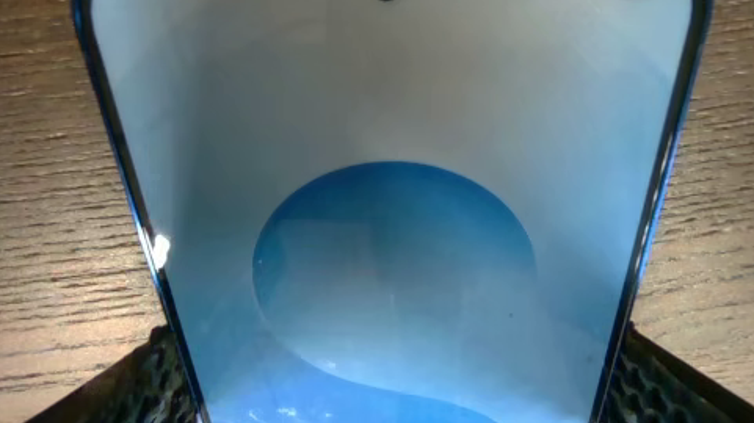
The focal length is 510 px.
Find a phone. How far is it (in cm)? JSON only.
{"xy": [392, 102], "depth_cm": 6.6}
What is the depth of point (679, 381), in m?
0.07
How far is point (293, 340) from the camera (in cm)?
8.4
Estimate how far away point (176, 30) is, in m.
0.06
